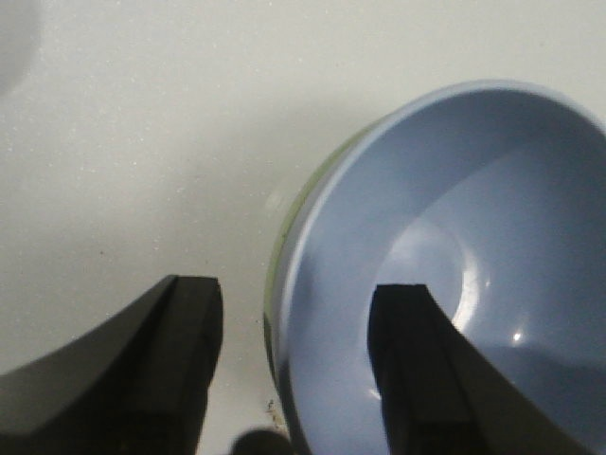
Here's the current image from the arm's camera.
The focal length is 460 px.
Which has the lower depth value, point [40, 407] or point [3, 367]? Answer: point [40, 407]
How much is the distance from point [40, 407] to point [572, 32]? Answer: roughly 248 mm
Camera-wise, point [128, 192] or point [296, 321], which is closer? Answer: point [296, 321]
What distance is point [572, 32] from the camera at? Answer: roughly 218 mm
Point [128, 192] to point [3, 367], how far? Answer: roughly 83 mm
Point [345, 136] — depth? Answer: roughly 203 mm
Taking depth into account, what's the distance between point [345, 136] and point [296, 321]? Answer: roughly 87 mm
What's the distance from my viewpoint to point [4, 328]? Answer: roughly 182 mm
